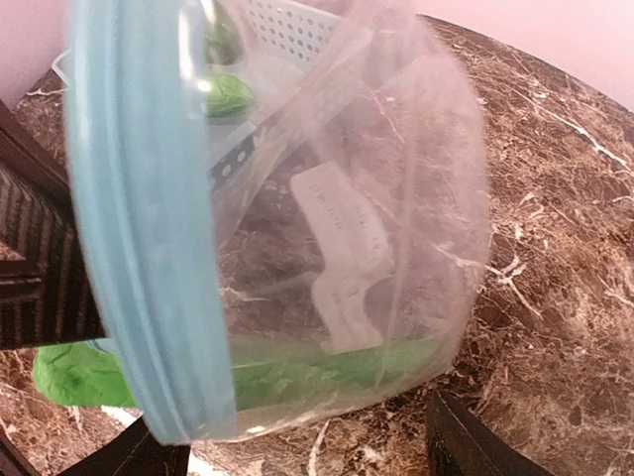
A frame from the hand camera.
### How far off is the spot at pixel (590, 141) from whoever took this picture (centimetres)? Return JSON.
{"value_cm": 30.5}

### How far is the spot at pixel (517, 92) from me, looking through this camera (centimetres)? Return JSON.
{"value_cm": 33.6}

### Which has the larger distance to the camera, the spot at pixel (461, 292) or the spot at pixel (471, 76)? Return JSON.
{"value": "spot at pixel (471, 76)"}

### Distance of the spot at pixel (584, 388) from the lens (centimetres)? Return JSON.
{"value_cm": 19.8}

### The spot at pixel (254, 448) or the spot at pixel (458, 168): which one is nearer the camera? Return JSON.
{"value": "spot at pixel (254, 448)"}

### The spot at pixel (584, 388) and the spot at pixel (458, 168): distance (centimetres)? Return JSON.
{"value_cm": 23.0}

